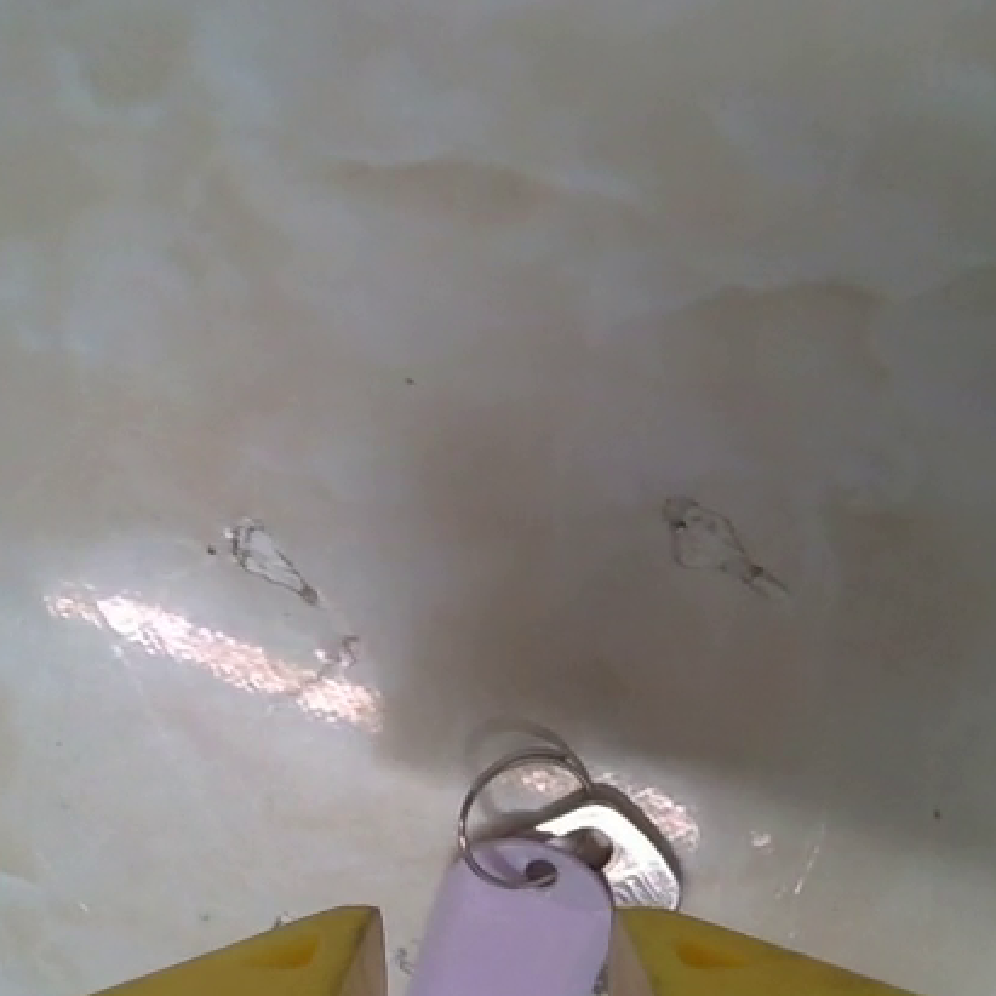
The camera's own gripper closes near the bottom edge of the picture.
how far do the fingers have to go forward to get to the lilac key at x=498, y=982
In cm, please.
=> 2.3 cm
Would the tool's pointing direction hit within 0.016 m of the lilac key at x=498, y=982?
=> no
